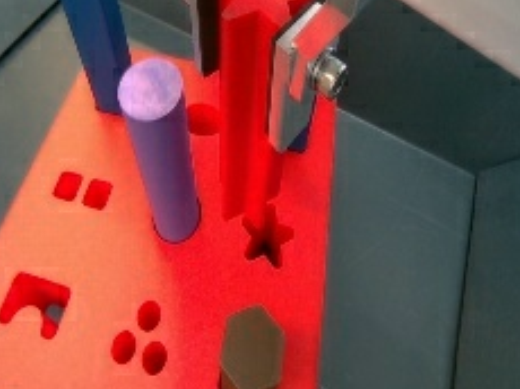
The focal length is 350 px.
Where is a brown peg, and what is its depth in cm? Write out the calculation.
Location: (252, 360)
Endpoints: (220, 361), (281, 361)
Size in pixels = 281 - 220 = 61 px
Real size ≈ 2.9 cm
Distance from the camera = focal length · real size / size in pixels = 350 · 2.9 / 61 = 16.6 cm
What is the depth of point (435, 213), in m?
0.314
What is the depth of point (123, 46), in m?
0.265
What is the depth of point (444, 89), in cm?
30.9
